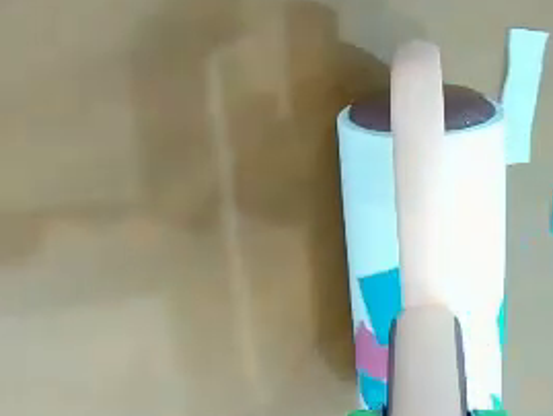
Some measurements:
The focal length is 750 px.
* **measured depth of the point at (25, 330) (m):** 0.17
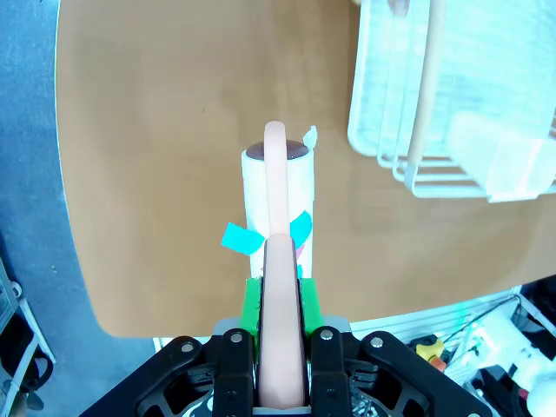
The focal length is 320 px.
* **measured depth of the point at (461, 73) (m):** 0.38
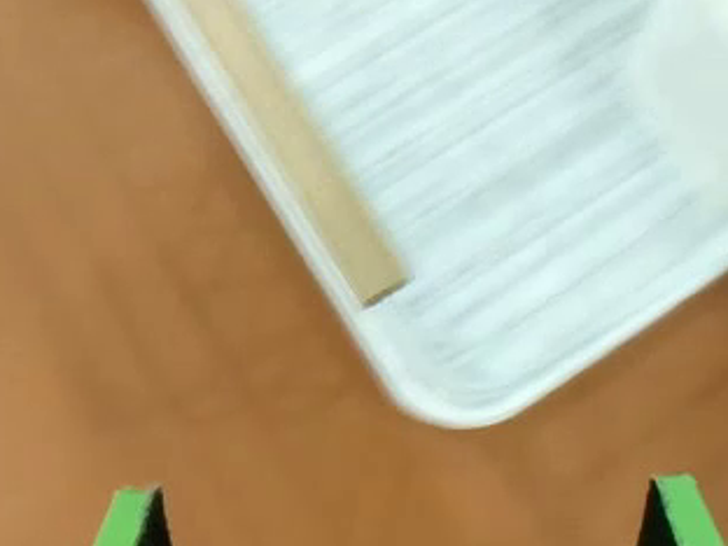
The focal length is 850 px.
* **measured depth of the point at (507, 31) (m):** 0.33
